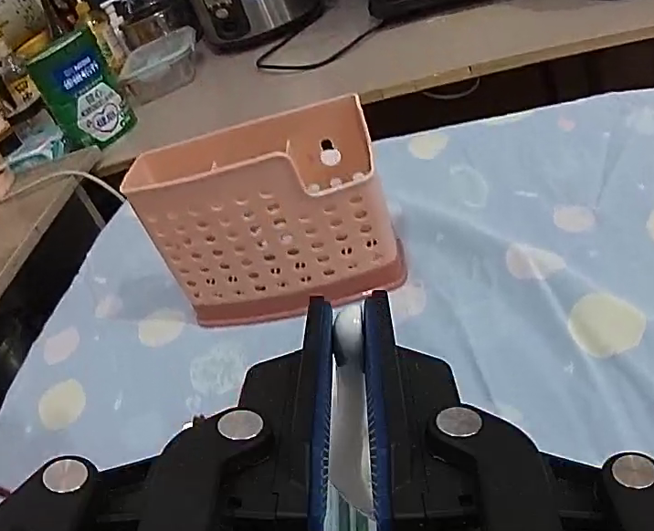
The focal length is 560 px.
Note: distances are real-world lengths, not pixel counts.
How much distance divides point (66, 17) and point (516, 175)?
1.094m

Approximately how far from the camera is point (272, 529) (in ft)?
0.228

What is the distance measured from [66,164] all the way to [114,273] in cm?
30.7

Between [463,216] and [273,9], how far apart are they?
2.116 feet

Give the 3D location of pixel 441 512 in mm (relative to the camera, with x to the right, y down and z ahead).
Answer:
(14, 33, 68)

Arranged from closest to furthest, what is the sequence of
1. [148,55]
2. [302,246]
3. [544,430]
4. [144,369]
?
[544,430] < [302,246] < [144,369] < [148,55]

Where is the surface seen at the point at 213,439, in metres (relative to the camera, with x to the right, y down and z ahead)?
(-0.016, 0.025, 0.076)

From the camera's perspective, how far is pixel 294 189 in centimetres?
38.5

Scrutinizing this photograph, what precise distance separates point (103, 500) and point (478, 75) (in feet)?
2.252

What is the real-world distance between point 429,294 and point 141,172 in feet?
0.804

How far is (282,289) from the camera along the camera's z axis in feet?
1.465

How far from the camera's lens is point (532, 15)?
69.5cm

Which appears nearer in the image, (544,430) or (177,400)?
(544,430)

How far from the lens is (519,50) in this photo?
632 mm

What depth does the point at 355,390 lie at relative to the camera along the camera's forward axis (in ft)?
0.391

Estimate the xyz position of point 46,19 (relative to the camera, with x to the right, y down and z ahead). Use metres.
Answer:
(-0.702, -0.575, 1.173)

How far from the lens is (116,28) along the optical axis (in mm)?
1139

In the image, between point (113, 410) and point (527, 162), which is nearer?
point (113, 410)

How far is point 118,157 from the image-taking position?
2.663 feet

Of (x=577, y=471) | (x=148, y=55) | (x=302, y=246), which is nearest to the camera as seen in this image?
(x=577, y=471)

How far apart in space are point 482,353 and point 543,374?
0.150 feet

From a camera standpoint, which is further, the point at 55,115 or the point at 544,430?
the point at 55,115

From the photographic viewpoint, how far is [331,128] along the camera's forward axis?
417mm
